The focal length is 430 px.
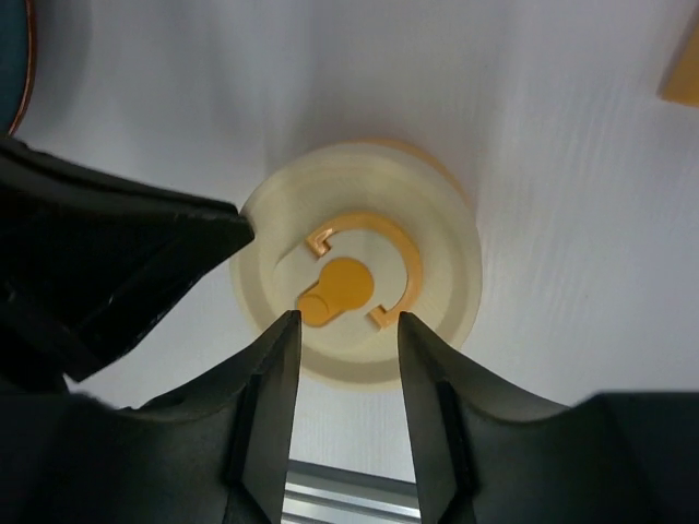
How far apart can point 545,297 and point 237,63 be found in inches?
8.37

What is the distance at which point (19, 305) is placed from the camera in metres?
0.120

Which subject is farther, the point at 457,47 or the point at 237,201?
the point at 237,201

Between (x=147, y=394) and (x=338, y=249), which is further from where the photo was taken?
(x=147, y=394)

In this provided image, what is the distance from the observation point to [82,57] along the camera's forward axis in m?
0.243

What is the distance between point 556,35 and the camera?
0.629 feet

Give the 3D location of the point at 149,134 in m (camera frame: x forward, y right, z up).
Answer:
(0.253, -0.122, 0.079)

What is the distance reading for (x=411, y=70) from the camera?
0.210 meters

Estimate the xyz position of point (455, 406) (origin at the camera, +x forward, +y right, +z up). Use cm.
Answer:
(7.2, 1.7, -2.4)

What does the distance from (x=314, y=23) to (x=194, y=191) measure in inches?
4.70

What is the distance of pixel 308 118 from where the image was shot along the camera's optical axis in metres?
0.230

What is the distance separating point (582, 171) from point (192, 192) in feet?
0.720

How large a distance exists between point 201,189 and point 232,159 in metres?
0.029

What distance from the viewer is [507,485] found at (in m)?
0.054

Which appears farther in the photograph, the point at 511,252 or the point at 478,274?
the point at 511,252

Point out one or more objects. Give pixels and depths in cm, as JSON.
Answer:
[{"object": "orange block", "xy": [683, 79], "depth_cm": 17.7}]

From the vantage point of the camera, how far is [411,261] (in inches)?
7.08

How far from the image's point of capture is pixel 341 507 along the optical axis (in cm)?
34.9
